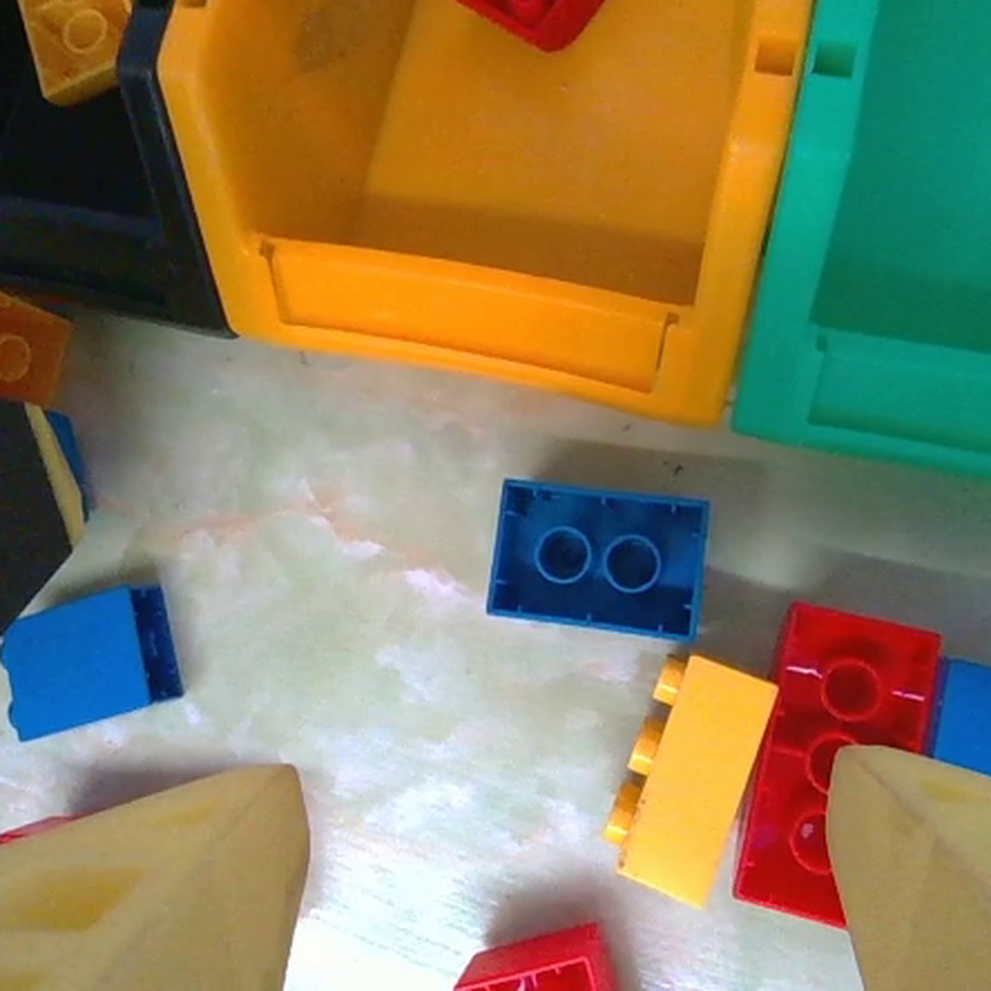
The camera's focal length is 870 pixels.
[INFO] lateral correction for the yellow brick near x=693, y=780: right
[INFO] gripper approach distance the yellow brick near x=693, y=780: 66 millimetres
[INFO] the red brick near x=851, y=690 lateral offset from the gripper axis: 64 millimetres right
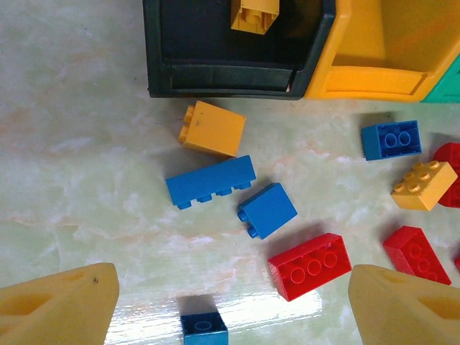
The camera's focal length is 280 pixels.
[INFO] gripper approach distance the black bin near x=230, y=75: 142 millimetres
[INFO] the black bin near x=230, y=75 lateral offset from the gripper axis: 4 millimetres left
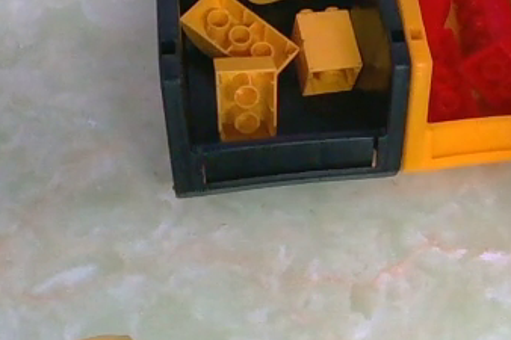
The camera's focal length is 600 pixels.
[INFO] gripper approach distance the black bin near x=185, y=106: 184 millimetres
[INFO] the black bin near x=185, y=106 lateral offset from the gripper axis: 80 millimetres left
